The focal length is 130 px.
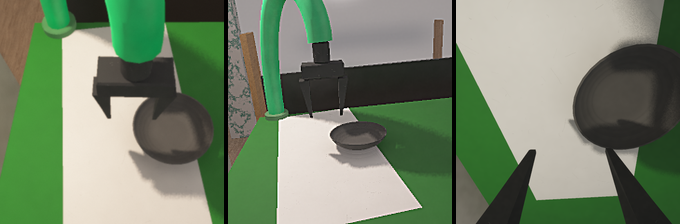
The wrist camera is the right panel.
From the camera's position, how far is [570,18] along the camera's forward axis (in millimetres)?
161

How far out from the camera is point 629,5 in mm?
153

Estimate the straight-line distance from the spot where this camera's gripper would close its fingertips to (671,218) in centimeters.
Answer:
54.2

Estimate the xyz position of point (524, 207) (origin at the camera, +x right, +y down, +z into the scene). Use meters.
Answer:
(-0.139, 0.305, 0.405)

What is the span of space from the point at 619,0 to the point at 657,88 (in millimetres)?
131

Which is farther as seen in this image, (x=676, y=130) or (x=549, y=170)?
(x=549, y=170)

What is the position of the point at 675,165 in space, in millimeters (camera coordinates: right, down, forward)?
(249, 125, 292)

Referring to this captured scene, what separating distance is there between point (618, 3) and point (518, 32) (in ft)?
0.430

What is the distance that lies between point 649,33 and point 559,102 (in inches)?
6.28

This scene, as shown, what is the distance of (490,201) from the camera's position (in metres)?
0.391

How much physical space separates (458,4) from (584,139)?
275 mm

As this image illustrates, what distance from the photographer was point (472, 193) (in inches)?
21.34

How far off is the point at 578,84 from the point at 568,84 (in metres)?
0.016

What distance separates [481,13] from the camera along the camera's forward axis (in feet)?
0.527

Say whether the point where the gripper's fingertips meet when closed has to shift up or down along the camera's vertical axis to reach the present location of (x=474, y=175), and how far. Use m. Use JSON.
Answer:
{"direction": "down", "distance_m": 0.126}

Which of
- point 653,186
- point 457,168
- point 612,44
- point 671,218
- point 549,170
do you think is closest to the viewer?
point 612,44

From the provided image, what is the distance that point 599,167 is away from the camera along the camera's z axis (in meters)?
0.300

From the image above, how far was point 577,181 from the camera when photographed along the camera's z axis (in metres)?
0.330

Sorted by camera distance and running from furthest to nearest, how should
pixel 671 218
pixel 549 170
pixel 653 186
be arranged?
1. pixel 671 218
2. pixel 653 186
3. pixel 549 170

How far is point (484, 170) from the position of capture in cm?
31.8

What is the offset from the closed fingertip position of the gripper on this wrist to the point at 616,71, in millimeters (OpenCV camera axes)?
(68, -101, 49)

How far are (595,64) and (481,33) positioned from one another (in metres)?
0.160

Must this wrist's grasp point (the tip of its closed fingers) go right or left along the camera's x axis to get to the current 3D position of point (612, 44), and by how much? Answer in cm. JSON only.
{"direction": "right", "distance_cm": 5.8}

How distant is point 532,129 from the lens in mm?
250

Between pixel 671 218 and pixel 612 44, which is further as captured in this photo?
pixel 671 218

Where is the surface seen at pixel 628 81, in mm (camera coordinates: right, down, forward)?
(93, -47, 195)
